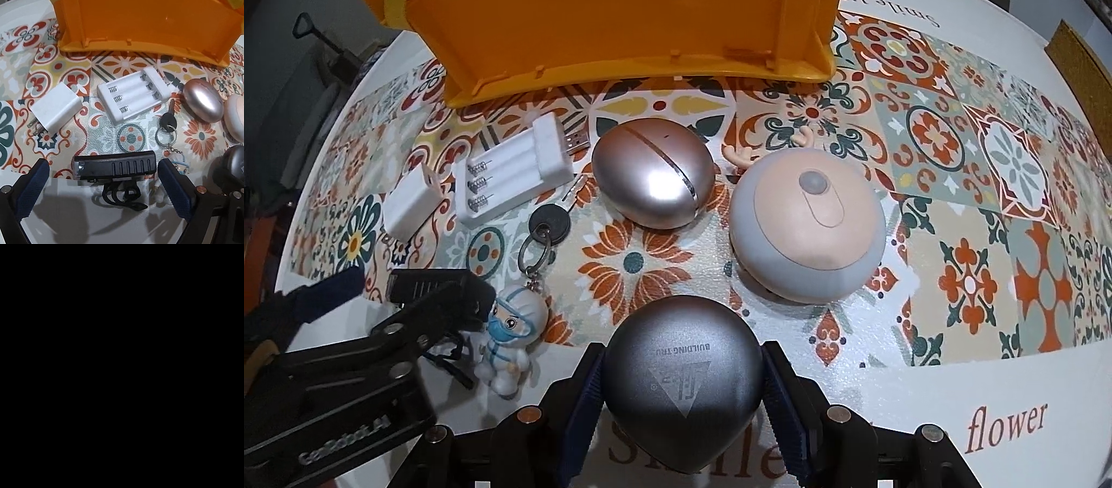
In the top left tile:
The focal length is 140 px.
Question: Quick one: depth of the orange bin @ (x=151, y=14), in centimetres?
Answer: 13.3 centimetres

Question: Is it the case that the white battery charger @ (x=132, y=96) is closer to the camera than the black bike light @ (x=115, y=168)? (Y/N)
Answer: N

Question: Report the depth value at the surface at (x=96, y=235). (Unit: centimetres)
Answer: 11.5 centimetres

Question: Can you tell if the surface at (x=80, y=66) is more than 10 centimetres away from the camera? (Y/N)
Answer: Y

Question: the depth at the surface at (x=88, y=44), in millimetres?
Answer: 169 millimetres

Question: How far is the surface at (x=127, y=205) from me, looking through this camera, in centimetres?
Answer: 12.0 centimetres

